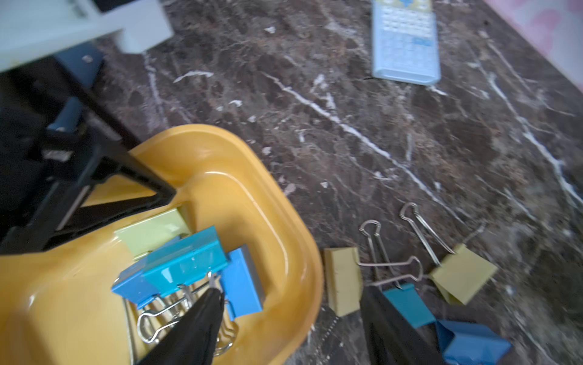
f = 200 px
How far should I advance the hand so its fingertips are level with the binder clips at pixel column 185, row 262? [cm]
4.9 centimeters
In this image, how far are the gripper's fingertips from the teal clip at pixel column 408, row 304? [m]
0.159 meters
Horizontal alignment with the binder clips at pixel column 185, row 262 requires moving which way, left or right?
left
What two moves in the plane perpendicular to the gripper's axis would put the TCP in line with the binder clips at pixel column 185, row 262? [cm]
7.9 centimeters left / 3.0 centimeters down
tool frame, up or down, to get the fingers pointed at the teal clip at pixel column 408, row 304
down
